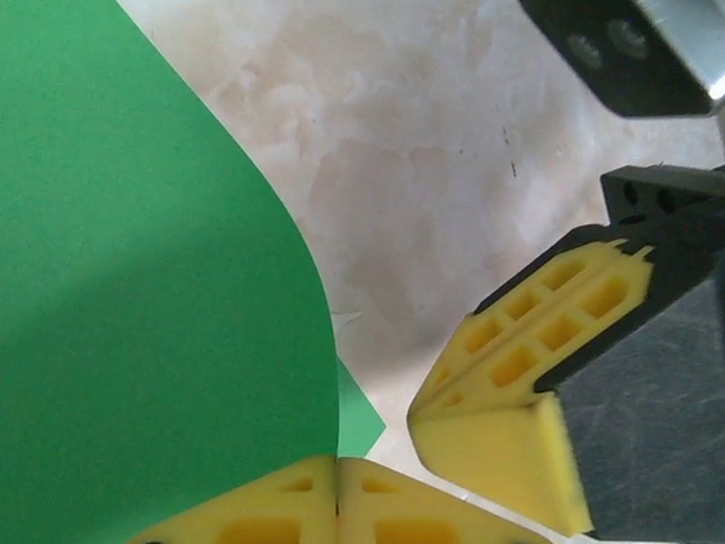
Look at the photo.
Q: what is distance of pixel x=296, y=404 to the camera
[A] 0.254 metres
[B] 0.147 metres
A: B
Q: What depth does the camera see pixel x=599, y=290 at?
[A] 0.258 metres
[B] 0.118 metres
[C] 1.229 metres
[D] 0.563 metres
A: B
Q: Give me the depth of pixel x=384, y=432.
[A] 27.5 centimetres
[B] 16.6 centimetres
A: B
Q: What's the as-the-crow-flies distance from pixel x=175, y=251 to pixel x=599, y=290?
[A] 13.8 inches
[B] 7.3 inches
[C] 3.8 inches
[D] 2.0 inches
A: C
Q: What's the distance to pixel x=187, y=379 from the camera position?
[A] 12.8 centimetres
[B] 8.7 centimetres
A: A
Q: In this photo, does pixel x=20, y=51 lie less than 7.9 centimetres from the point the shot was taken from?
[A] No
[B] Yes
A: A
